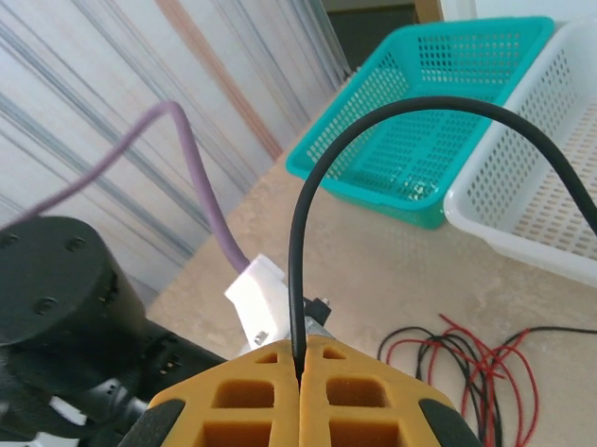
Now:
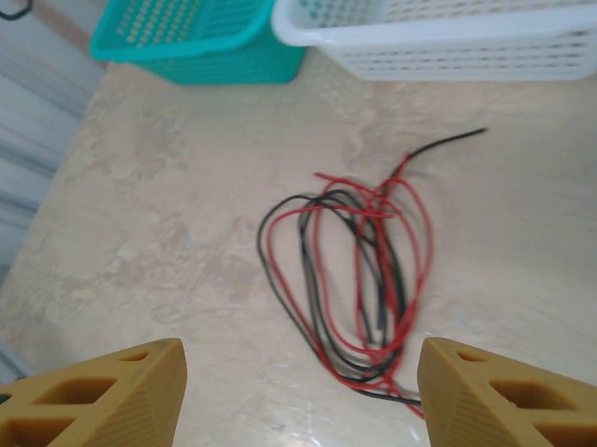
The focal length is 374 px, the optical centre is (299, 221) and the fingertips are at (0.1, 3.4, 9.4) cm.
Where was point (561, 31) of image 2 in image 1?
out of view
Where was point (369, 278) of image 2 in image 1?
[473, 422]
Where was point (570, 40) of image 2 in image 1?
out of view
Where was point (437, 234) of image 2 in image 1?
[542, 408]
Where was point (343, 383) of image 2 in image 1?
out of view
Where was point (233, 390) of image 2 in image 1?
out of view
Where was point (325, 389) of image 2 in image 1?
out of view
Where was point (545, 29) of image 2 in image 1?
out of view
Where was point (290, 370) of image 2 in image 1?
out of view
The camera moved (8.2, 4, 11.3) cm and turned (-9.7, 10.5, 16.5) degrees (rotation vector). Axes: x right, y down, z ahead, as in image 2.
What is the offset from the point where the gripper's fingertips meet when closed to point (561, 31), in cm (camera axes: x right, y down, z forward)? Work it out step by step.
In image 1: out of view, so can't triangulate
Depth ≈ 19.4 cm
Right of the camera ≈ 13.7 cm
Down from the camera ≈ -10.0 cm
From the fingertips = (right, down, depth) - fingertips = (13.7, -10.0, 19.4) - (0.1, 3.4, 9.4) = (13.6, -13.4, 10.0) cm
Between the fingers? no
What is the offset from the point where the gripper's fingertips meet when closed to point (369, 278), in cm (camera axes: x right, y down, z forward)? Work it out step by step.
In image 1: (473, 422)
Lens distortion: small
Without the rotation = (473, 422) rotated by (9.7, -10.5, -16.5) degrees = (423, 296)
Shift in x = 423 - 369 = 54 px
Pixels from centre = 423 - 299 = 124 px
Depth = (focal length × move right - pixels from centre × move ahead) / shift = (374 × 8.2 - 124 × 11.3) / 54 = (3066.8 - 1401.2) / 54 = 1665.6 / 54 = 30.8 cm
Right of the camera = (x - centre x) × depth / focal length = (369 - 299) × 30.8 / 374 = 5.8 cm
Down from the camera = (y - centre y) × depth / focal length = (278 - 221) × 30.8 / 374 = 4.7 cm
From the fingertips = (right, down, depth) - fingertips = (5.8, 4.7, 30.8) - (0.1, 3.4, 9.4) = (5.7, 1.3, 21.4) cm
Between the fingers? no
